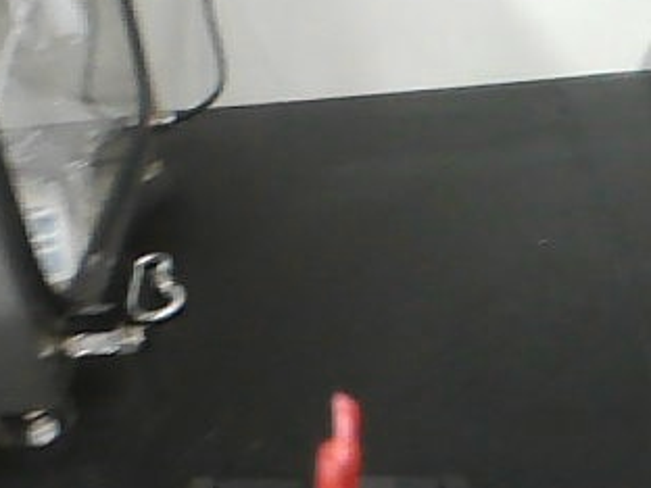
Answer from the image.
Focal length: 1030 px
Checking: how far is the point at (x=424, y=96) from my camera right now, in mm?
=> About 1072 mm
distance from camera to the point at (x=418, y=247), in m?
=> About 0.81 m
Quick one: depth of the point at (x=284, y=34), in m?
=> About 1.08 m
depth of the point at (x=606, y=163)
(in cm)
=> About 90 cm
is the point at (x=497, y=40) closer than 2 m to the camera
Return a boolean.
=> True
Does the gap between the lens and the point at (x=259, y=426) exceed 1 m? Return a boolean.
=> False
